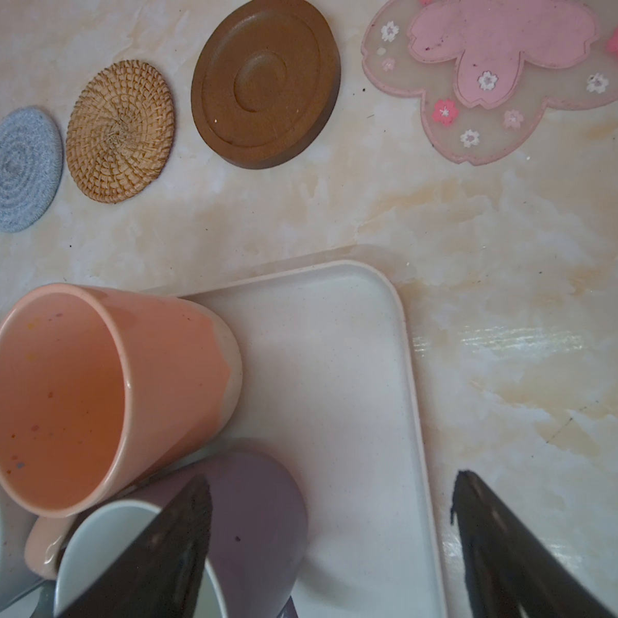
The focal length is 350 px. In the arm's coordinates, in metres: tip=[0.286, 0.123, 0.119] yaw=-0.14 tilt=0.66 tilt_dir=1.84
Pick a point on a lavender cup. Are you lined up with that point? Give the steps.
Lavender cup: pixel (250, 508)
Where the gripper would land, going straight down: (385, 424)
Error right in the image: about -0.055 m
Error up in the image: about -0.029 m
Image right, in the arm's axes = (cos(yaw), sin(yaw)) = (cos(-0.14), sin(-0.14)) = (0.990, -0.140)
Image up, in the arm's axes = (-sin(yaw), cos(yaw)) = (0.140, 0.990)
Move = error right * image right + error up * image up = -0.055 * (0.990, -0.140) + (-0.029) * (0.140, 0.990) = (-0.059, -0.021) m
Target = tip + move = (0.286, 0.123) + (-0.059, -0.021) = (0.227, 0.102) m
Distance to move = sqrt((-0.059)^2 + (-0.021)^2) = 0.063 m
Lined up (within 0.02 m)? 0.063 >= 0.02, so no
